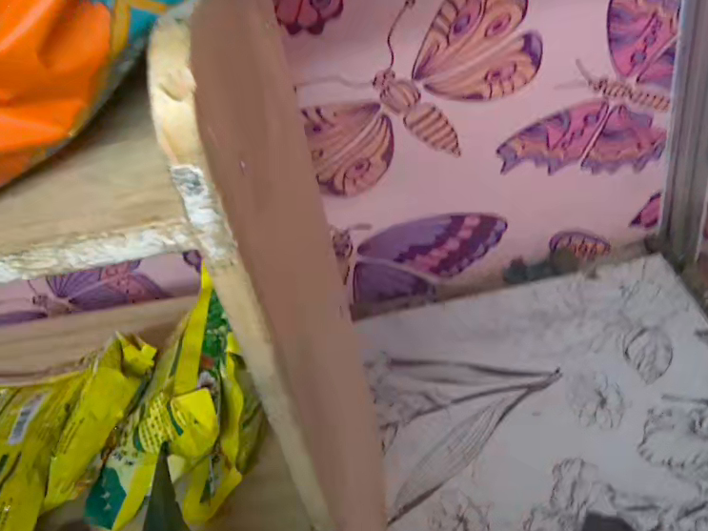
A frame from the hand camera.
Identify whichever of the spot at pixel (193, 145) and the spot at pixel (663, 245) lies farther from the camera. Answer: spot at pixel (663, 245)
How far do you reckon the spot at pixel (663, 245) is from the spot at pixel (468, 427), in metres? Answer: 0.322
how far past the spot at pixel (246, 321) is the spot at pixel (47, 459), depth-wise
Give it in metres. Answer: 0.139
Tell me if the spot at pixel (552, 93) is farther away than the spot at pixel (313, 347). Answer: Yes
What is the depth value of the spot at pixel (468, 427), in metres? Answer: 0.640
If you measured straight from the spot at pixel (193, 145) to the spot at pixel (313, 347) with a ruler, what would you get, in metres? Answer: 0.166
